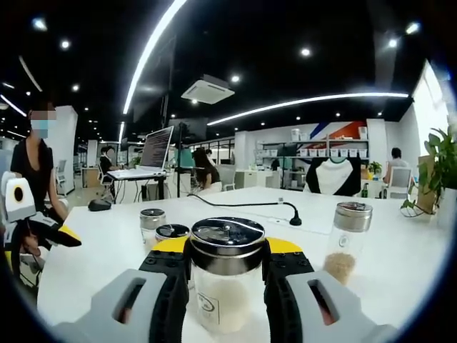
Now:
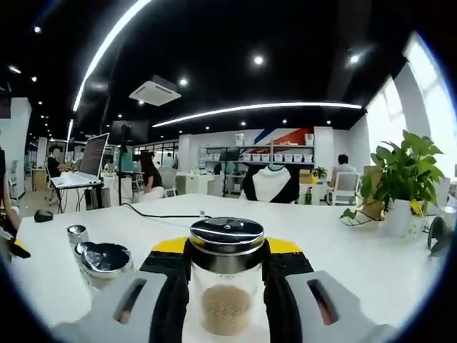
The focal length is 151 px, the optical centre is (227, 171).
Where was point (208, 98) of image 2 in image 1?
[261, 94]
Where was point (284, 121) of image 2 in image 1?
[337, 115]
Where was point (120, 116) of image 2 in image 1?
[173, 115]
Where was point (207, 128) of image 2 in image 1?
[262, 124]
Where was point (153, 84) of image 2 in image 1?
[204, 83]
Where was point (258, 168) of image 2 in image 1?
[321, 160]
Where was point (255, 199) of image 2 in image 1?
[319, 191]
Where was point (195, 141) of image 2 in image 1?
[251, 137]
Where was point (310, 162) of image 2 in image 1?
[365, 157]
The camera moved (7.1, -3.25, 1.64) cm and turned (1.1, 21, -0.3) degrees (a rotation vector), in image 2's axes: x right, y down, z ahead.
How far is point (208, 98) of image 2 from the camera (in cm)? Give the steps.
In image 1: (261, 94)
Lens distortion: too large to triangulate
Depth by eye ≈ 366.0 cm
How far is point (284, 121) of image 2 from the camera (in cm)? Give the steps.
In image 1: (337, 115)
Lens distortion: too large to triangulate
Depth by eye ≈ 483.9 cm
